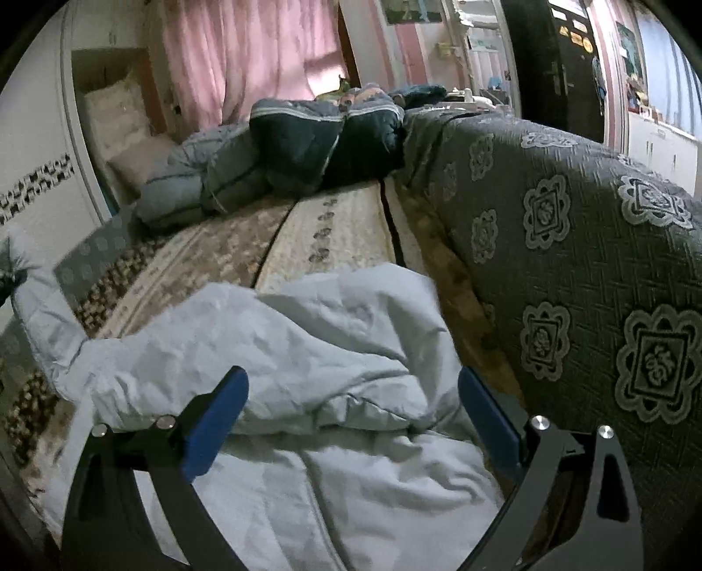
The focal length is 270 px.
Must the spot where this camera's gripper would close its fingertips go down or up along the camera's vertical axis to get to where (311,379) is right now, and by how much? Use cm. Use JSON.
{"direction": "down", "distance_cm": 3.4}

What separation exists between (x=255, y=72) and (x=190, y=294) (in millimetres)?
1687

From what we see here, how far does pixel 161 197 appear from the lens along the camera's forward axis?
39.34 inches

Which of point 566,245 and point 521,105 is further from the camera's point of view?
point 521,105

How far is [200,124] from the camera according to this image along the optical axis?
1.539 meters

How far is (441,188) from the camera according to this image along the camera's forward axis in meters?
0.481

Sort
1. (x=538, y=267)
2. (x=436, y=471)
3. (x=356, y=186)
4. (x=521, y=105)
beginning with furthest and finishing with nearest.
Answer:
(x=521, y=105) > (x=356, y=186) > (x=538, y=267) > (x=436, y=471)

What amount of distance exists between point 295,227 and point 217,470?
0.607 m

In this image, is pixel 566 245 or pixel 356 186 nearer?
pixel 566 245

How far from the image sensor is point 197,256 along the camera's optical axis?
2.358ft

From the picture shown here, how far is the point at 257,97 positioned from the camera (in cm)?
142.7

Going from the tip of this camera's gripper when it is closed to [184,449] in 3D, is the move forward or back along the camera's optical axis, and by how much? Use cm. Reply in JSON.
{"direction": "back", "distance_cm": 7.2}

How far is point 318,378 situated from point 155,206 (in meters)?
1.319

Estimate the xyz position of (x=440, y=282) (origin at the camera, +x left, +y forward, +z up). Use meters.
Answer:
(-0.124, 0.367, 0.012)

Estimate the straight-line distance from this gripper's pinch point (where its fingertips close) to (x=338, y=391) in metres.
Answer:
0.082

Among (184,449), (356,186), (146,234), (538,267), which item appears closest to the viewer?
(184,449)

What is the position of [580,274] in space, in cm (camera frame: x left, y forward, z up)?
(-18.3, 16.0, 1.3)

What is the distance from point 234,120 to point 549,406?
6.862 ft

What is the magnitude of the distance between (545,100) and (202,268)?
7.391 ft

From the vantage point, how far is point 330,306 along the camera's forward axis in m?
0.247

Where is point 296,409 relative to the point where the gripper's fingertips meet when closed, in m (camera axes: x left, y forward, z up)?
(0.044, 0.064, -0.056)

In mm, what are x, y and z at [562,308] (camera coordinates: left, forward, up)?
(-180, 179, -15)

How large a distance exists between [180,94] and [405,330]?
2329mm

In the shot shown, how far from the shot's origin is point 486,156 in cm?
31.5

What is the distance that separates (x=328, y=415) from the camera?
0.650 feet

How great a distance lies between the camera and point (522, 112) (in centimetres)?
140.0

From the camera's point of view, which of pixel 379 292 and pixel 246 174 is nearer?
pixel 379 292
